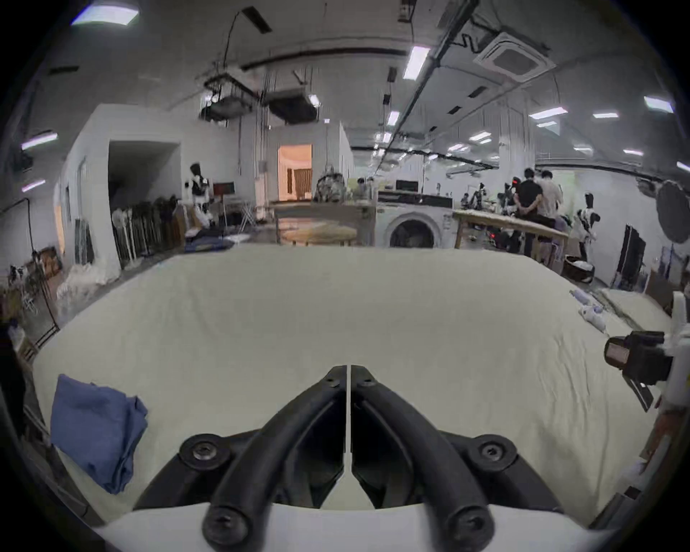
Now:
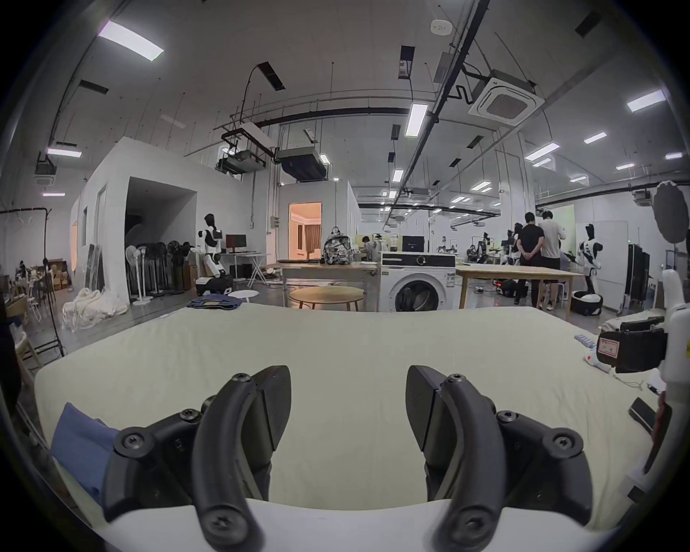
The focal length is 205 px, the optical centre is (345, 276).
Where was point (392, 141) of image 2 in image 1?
[388, 83]
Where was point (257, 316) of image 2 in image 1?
[251, 255]
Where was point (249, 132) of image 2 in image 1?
[233, 76]
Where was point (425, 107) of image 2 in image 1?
[426, 51]
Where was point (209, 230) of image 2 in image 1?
[196, 180]
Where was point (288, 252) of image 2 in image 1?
[278, 196]
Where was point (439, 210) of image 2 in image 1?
[435, 157]
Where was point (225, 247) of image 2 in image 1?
[213, 196]
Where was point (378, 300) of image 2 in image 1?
[373, 238]
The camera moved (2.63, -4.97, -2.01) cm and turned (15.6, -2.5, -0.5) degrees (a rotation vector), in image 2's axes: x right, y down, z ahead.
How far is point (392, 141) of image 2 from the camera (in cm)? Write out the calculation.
Same point in image 1: (388, 83)
Lens distortion: too large to triangulate
Estimated depth ≈ 665.8 cm
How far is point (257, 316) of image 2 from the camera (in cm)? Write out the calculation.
Same point in image 1: (251, 255)
Lens distortion: small
With the camera's turn undone = (251, 255) rotated by (-15.6, 2.5, 0.5) degrees = (261, 310)
Parallax in y = 310 - 316 = -6 px, too small to triangulate
Estimated depth ≈ 87.1 cm
